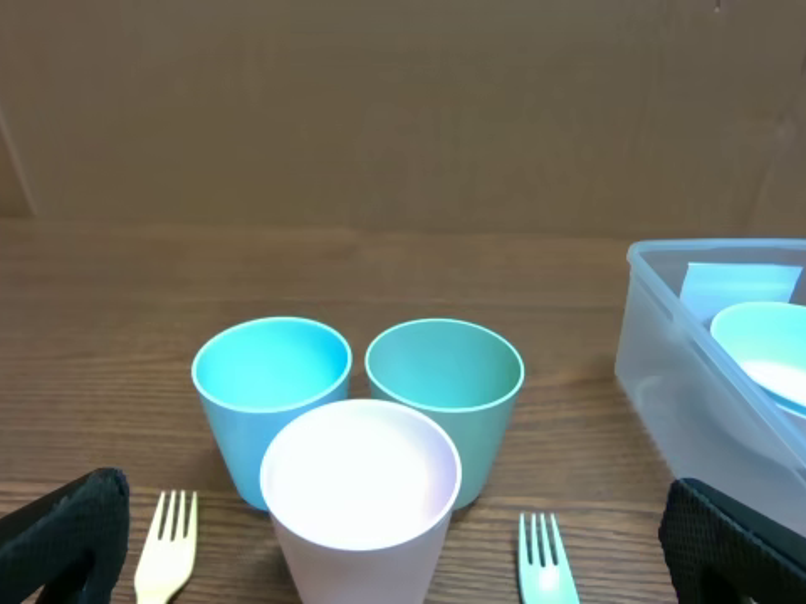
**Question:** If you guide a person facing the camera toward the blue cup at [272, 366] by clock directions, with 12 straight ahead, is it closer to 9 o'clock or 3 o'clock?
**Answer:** 3 o'clock

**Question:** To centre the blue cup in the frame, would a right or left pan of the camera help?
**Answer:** Left

